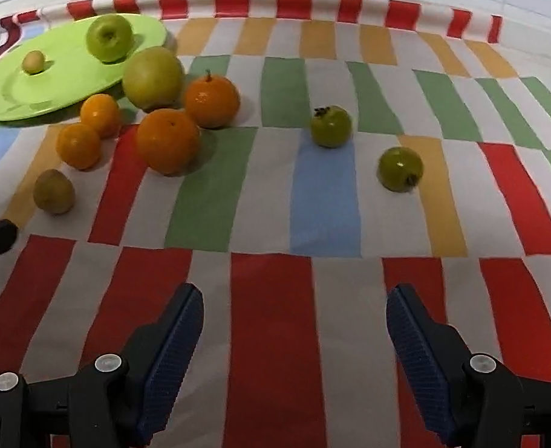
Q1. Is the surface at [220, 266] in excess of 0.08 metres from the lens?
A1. yep

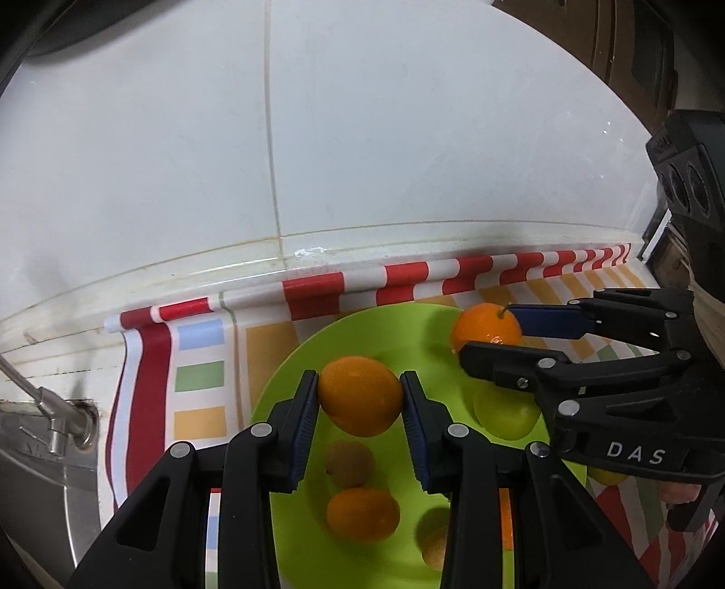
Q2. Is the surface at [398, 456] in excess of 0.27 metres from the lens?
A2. nope

